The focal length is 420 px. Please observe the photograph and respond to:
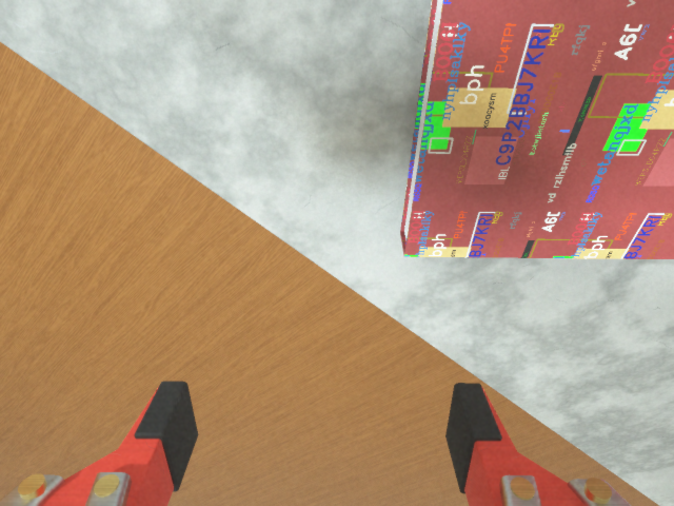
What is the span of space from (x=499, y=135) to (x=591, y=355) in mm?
214

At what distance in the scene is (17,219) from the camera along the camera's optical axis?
119.4 centimetres

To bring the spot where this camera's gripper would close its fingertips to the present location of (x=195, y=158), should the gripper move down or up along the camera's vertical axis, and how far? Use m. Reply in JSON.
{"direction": "up", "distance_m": 0.088}

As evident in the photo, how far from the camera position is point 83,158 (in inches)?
41.92

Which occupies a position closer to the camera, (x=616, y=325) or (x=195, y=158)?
(x=195, y=158)

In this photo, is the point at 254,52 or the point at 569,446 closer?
the point at 254,52

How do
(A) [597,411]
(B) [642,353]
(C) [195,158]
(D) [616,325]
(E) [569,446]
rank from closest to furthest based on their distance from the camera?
(C) [195,158] < (D) [616,325] < (B) [642,353] < (A) [597,411] < (E) [569,446]

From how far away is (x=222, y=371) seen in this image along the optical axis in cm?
169.0

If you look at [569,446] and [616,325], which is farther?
[569,446]

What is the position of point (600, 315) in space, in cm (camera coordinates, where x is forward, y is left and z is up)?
(27.4, -17.1, -4.1)

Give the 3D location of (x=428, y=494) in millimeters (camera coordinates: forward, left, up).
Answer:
(2548, -547, -1452)

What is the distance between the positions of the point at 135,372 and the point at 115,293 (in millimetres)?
469

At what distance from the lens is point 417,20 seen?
16.1cm

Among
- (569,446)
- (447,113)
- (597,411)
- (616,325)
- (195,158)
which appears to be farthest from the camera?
(569,446)

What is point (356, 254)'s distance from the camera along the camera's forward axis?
24.1cm

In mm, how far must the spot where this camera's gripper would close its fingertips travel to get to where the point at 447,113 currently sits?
118

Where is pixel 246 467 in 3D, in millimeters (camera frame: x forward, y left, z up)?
(2300, 489, -1163)

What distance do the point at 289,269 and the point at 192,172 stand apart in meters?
1.115

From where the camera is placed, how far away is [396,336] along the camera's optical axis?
1.535 metres

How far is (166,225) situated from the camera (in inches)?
47.35

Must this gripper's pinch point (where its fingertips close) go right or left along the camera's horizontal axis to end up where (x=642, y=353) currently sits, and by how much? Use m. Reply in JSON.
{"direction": "right", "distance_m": 0.222}

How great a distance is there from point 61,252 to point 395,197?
1363 millimetres

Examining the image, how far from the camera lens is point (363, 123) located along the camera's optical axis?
189 millimetres

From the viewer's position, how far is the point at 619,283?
0.254 meters

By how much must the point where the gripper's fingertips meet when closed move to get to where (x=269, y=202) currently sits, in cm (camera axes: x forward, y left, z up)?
(10.0, 3.0, 6.9)

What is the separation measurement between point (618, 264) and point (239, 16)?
0.775 feet

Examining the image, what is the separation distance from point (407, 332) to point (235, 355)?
65.5cm
